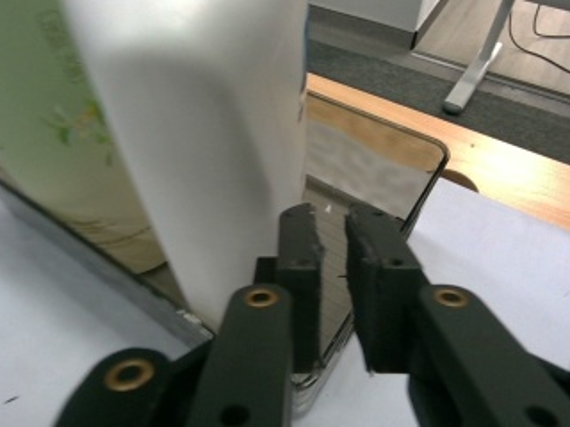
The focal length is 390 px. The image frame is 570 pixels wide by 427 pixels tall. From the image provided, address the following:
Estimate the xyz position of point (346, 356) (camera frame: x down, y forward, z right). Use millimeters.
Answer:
(81, 218, 35)

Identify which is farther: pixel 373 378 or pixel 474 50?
pixel 474 50

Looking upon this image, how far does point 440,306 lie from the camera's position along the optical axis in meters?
0.067

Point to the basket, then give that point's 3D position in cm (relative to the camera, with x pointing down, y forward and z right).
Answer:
[382,152], at (-3.9, 24.2, 6.1)

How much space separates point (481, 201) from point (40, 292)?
308mm

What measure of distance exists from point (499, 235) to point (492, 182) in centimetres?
7.4

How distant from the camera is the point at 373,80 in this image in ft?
4.701

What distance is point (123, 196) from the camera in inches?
7.63

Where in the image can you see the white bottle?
(203,134)

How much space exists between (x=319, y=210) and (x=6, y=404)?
0.700 ft

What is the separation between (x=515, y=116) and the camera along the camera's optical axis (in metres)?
1.282

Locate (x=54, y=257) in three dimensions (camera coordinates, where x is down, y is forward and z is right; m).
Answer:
(0.029, 0.263, -0.155)

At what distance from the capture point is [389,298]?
0.245ft

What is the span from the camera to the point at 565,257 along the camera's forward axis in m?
0.252

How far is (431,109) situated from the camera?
1326mm

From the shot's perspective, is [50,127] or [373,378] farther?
[373,378]

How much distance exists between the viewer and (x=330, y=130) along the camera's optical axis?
0.254m

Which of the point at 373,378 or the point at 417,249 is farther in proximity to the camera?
the point at 417,249

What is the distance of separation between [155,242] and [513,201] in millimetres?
273
